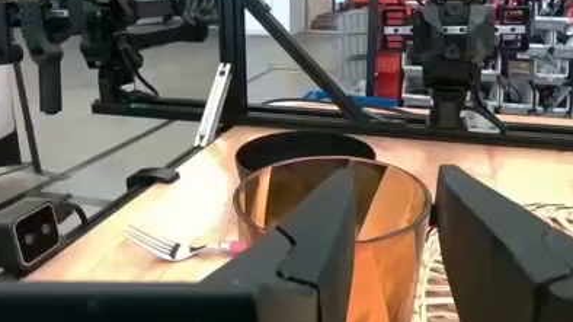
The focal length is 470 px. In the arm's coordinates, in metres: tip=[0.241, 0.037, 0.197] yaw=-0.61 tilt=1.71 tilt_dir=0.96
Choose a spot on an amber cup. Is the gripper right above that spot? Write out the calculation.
Amber cup: pixel (393, 195)
Going straight down, the gripper lands: below the picture
Gap right in the picture ~ 0.015 m
Gap up in the picture ~ 0.124 m
Picture right, in the arm's axes = (cos(yaw), sin(yaw)) = (cos(-0.61), sin(-0.61)) = (0.820, -0.573)
Picture up, in the arm's axes = (-sin(yaw), cos(yaw)) = (0.573, 0.820)
Move = gap right * picture right + gap up * picture up = 0.015 * (0.820, -0.573) + 0.124 * (0.573, 0.820) = (0.083, 0.093) m
Target = tip + move = (0.241, 0.037) + (0.083, 0.093) = (0.324, 0.130) m
Length of the move = sqrt(0.083**2 + 0.093**2) = 0.125 m
Lined up (within 0.02 m)? 0.125 >= 0.02, so no
